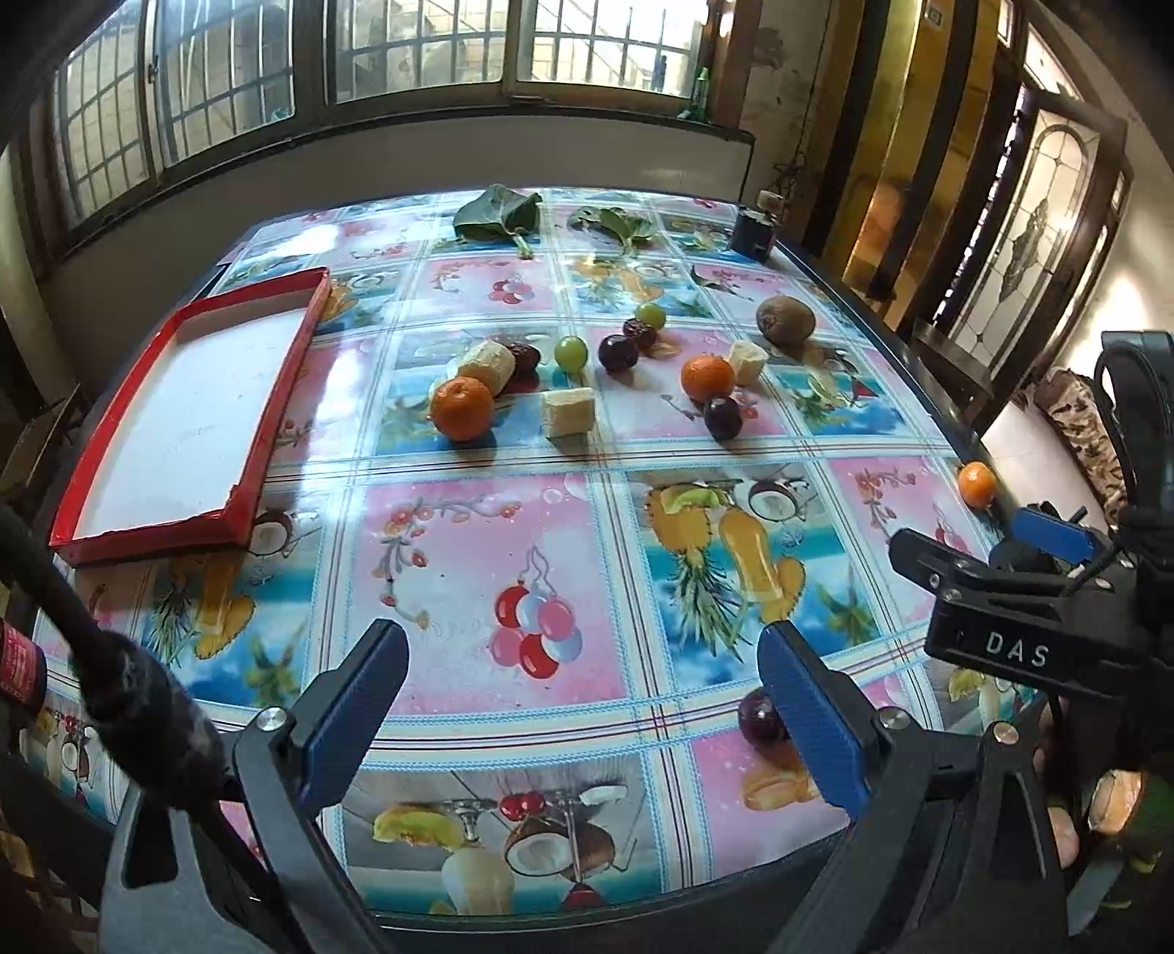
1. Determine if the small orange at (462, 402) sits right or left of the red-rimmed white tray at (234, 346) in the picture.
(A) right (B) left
A
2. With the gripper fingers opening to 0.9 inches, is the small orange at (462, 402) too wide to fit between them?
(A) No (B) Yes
B
